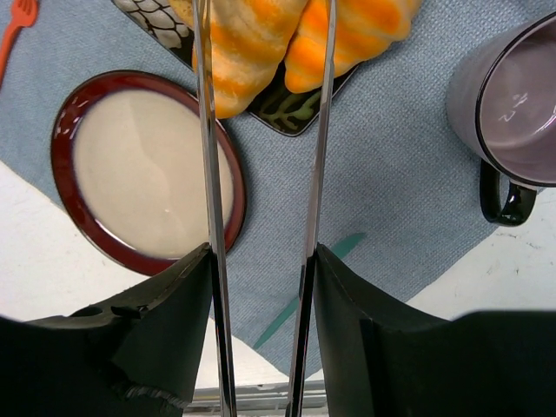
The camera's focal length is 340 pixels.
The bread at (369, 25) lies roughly 14.6 centimeters from the fingertips.
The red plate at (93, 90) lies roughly 25.4 centimeters from the fingertips.
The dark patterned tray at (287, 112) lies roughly 15.2 centimeters from the fingertips.
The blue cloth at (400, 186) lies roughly 17.9 centimeters from the fingertips.
